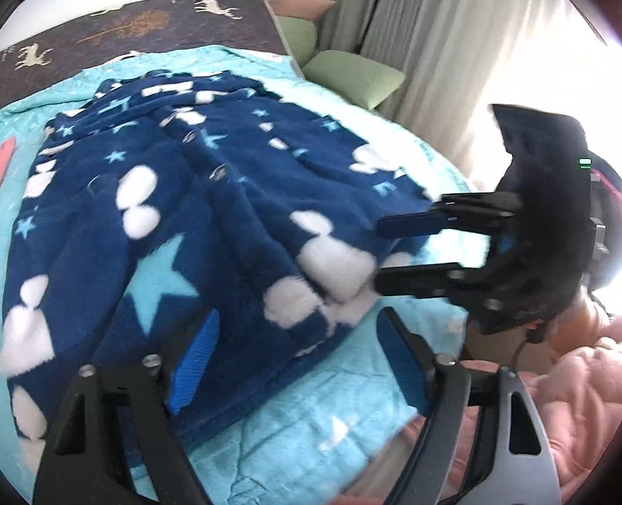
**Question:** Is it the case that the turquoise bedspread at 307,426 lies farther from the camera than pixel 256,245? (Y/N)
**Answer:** N.

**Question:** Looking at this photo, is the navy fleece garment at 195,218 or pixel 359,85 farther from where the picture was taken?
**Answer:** pixel 359,85

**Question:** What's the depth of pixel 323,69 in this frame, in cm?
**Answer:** 103.3

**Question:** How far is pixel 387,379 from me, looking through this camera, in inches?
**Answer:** 4.9

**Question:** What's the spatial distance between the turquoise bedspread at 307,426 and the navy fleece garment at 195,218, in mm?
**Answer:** 139

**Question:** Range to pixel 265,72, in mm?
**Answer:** 835

